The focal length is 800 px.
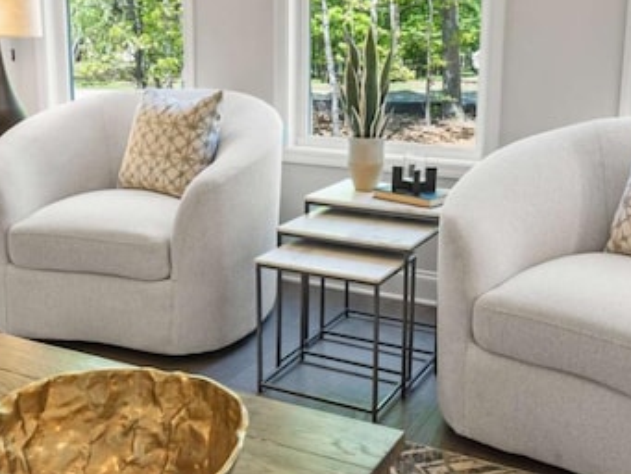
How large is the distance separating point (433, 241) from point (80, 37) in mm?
2122

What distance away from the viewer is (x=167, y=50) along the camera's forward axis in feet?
12.5

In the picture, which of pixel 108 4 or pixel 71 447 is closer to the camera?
pixel 71 447

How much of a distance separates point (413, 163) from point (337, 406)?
42.9 inches

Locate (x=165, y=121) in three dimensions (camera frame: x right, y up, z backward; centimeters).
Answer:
(-56, 43, -296)

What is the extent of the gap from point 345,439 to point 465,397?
90cm

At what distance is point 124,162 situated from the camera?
308cm

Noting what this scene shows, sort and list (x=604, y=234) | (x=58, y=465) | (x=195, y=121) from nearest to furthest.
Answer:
1. (x=58, y=465)
2. (x=604, y=234)
3. (x=195, y=121)

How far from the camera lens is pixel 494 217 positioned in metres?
2.14

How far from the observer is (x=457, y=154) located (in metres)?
3.28

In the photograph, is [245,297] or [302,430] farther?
[245,297]

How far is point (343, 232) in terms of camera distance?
8.24ft

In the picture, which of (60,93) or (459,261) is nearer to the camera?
(459,261)

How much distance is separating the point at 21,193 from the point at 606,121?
2.00 meters

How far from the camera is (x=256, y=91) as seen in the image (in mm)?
3480

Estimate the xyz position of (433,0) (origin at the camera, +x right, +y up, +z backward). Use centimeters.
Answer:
(48, 95, -319)

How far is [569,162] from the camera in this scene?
7.96ft

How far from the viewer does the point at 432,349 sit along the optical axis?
2.90 meters

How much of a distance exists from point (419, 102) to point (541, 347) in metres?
1.59

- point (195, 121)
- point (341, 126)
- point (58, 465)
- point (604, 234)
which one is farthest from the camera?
point (341, 126)

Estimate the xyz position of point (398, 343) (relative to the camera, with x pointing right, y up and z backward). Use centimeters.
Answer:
(30, -38, -290)

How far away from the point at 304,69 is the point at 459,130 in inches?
28.5

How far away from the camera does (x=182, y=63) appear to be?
12.4ft
